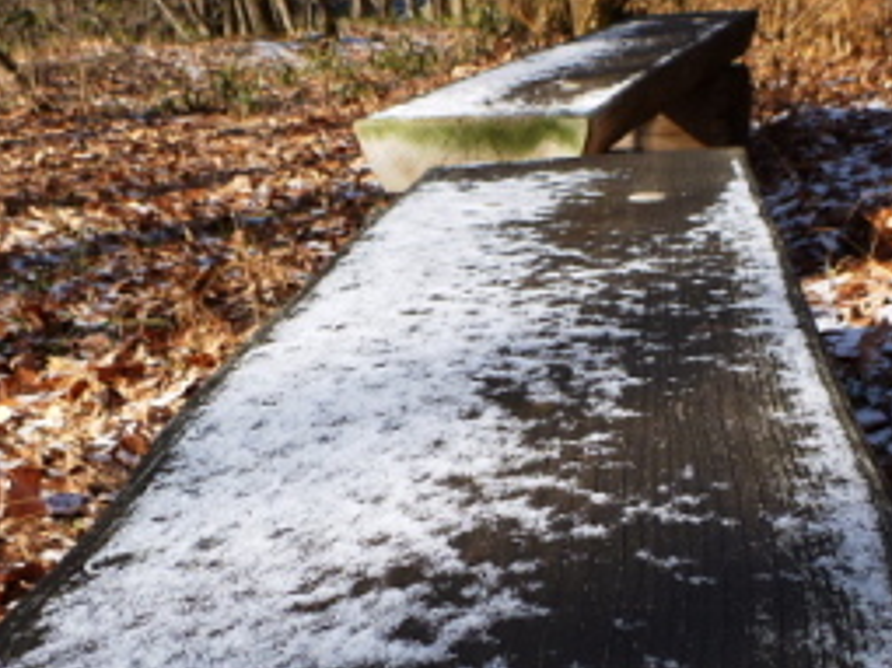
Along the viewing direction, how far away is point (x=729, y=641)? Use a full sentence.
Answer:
Along the camera's viewing axis, point (x=729, y=641) is 101.1cm out.
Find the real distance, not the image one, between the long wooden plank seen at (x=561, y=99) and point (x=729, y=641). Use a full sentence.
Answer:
The real-world distance between the long wooden plank seen at (x=561, y=99) and point (x=729, y=641) is approximately 151.7cm.
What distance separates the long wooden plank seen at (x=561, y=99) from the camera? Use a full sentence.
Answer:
The camera depth at the long wooden plank seen at (x=561, y=99) is 225.1cm.
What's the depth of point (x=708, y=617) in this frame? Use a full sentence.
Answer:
Measured from the camera, point (x=708, y=617) is 102.9cm away.
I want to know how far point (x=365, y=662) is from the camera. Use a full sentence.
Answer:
In this image, the depth of point (x=365, y=662) is roughly 101.6cm.
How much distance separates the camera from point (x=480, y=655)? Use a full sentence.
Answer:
Point (x=480, y=655) appears at a camera distance of 101.3cm.
